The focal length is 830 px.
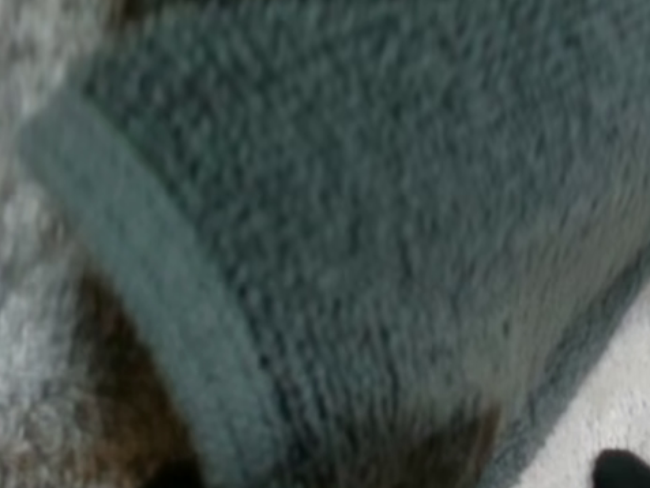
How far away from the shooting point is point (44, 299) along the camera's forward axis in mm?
114

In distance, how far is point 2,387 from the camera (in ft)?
0.370

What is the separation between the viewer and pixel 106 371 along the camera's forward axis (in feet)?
0.396

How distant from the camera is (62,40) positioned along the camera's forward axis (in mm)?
111

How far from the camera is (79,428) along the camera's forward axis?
0.391ft

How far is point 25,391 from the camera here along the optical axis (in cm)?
11.5

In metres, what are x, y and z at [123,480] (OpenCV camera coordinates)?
(-0.030, 0.035, 0.124)

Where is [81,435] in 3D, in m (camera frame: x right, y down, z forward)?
(-0.035, 0.027, 0.119)

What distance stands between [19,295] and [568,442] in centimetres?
13.6

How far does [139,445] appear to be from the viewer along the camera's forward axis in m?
0.125

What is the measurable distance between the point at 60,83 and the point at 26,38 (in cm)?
1.1

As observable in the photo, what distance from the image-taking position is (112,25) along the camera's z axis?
103mm

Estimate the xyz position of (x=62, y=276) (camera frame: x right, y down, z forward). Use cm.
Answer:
(-3.5, 0.4, 11.3)

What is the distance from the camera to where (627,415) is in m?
0.212

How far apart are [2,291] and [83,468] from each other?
2.9 centimetres
